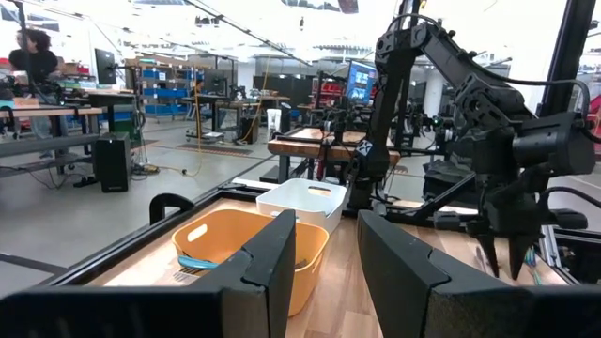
In its own camera frame, must the tool tip rise or drop to point straight at the yellow bin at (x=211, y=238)? Answer in a sentence. -> Nudge it down.
how much further forward from the gripper tips to the yellow bin
Tell me briefly. -> Estimated 0.341m.
Looking at the image, is the yellow bin situated on the gripper's left or right? Tell me briefly. -> From what I can see, left.
